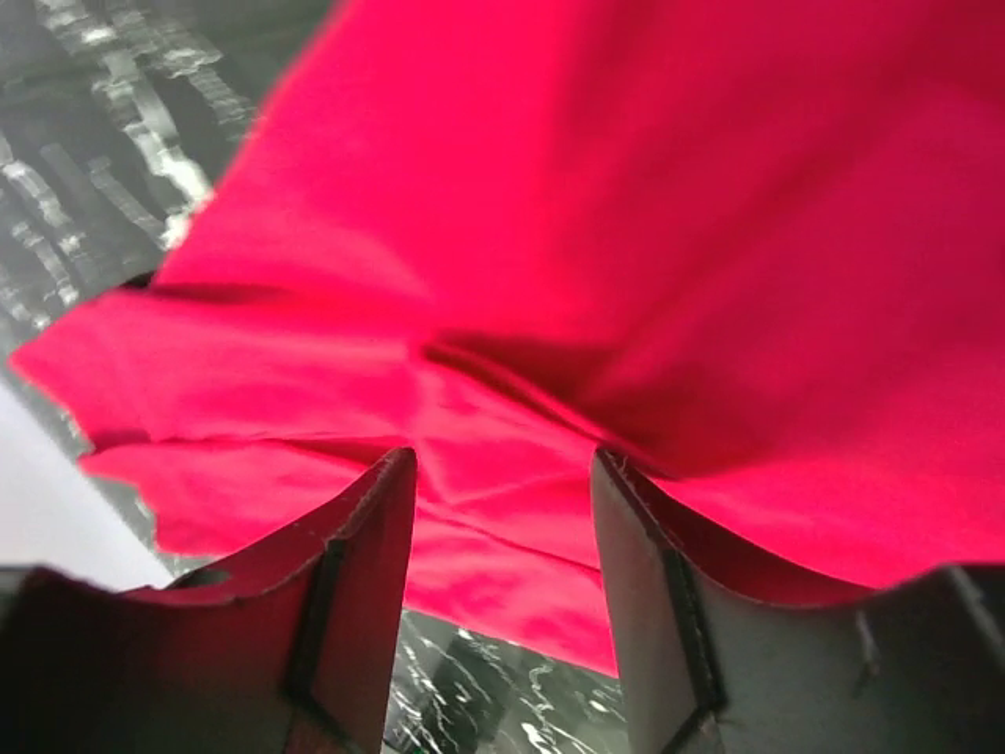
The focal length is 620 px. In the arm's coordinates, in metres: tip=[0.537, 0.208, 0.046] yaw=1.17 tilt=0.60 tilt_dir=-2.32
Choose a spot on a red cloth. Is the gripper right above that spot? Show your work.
Red cloth: at (514, 234)
Going straight down, the gripper lands at: (549, 410)
Gap right in the image ~ -0.012 m
Gap up in the image ~ 0.047 m
Image right, in the arm's axes = (cos(yaw), sin(yaw)) = (cos(1.17), sin(1.17)) = (0.390, 0.921)
Image up, in the arm's axes = (-sin(yaw), cos(yaw)) = (-0.921, 0.390)
Move = gap right * image right + gap up * image up = -0.012 * (0.390, 0.921) + 0.047 * (-0.921, 0.390) = (-0.048, 0.007) m
Target = tip + move = (0.537, 0.208) + (-0.048, 0.007) = (0.489, 0.215) m
Distance to move = sqrt((-0.048)**2 + 0.007**2) = 0.049 m
Lined up (within 0.02 m)? 0.049 >= 0.02, so no
